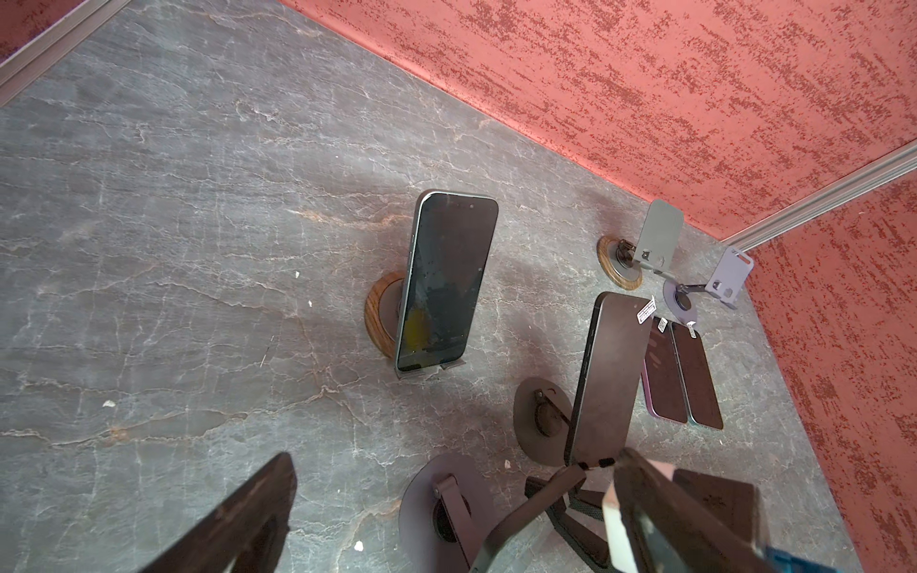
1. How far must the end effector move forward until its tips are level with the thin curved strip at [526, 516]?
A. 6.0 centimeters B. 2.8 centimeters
B. 2.8 centimeters
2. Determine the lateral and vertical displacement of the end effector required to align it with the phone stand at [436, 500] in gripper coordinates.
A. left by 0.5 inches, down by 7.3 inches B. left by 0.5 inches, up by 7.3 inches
A. left by 0.5 inches, down by 7.3 inches
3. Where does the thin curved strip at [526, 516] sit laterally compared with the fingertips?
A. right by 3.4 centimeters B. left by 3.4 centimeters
A. right by 3.4 centimeters
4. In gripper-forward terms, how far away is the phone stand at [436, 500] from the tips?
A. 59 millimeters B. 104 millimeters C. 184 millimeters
B. 104 millimeters
